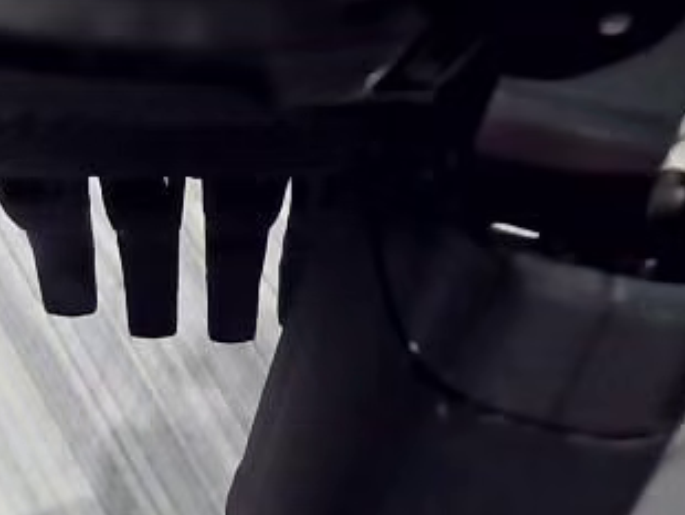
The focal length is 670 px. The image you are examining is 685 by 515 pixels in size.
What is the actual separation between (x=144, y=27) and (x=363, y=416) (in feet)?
0.11

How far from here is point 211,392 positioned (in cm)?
66.1

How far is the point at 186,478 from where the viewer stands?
62.0cm

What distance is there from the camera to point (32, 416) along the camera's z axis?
0.60m

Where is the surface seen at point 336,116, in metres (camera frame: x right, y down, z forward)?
(-0.001, -0.012, 0.064)

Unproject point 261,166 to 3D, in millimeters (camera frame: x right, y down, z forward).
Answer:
(-9, -9, 75)

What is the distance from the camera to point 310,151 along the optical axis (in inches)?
2.72

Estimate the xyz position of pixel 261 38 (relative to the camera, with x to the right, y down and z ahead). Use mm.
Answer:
(-6, -16, 53)

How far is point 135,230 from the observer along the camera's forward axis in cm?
13.4

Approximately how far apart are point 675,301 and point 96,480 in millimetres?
631

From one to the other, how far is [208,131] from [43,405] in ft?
2.05

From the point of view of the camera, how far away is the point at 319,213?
6.8cm

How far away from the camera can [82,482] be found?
59.0cm

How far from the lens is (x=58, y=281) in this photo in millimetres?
144

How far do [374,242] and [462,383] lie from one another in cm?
1.4

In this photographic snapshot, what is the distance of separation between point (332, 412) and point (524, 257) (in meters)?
0.02

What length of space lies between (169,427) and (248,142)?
61.2 cm

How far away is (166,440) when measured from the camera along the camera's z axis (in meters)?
0.63
